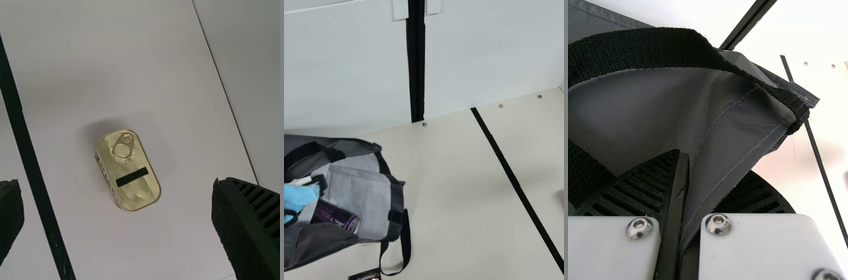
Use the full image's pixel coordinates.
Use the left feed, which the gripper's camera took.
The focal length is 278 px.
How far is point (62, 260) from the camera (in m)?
0.353
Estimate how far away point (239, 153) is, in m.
0.432
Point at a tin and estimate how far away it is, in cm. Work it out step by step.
Pixel: (128, 171)
Opposite edges: (110, 132), (143, 208)
Apparent span = √((143 - 110)² + (208 - 132)²) = 83 px
Actual span ≈ 10.1 cm
Distance from the camera = focal length · actual span / apparent span = 278 · 10.1 / 83 = 33.8 cm
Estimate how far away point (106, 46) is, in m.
0.407
